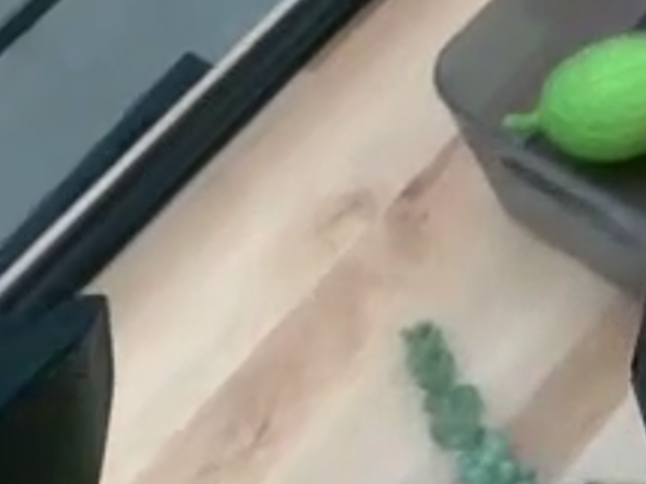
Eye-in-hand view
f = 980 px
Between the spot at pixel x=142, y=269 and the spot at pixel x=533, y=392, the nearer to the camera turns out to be the spot at pixel x=533, y=392.
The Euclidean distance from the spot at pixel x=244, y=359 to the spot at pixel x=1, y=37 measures 175.6 centimeters.
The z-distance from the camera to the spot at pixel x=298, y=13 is 49.9 centimeters.
